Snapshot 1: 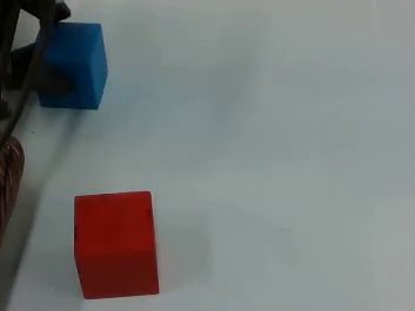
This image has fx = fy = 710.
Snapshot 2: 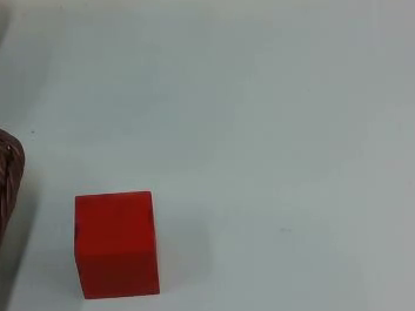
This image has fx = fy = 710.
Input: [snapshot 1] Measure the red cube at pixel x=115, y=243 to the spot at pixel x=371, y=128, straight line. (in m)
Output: Approximately 0.242 metres.
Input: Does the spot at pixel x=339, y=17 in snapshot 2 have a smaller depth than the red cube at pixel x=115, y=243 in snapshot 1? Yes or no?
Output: No.
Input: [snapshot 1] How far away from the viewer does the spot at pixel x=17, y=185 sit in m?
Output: Approximately 0.448 metres.
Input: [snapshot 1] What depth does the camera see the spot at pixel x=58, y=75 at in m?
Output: Approximately 0.560 metres.
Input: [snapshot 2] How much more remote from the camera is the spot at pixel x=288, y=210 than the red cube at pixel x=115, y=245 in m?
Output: Approximately 0.084 metres.
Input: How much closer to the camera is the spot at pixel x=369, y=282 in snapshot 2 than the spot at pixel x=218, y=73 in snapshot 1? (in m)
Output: 0.153 metres.
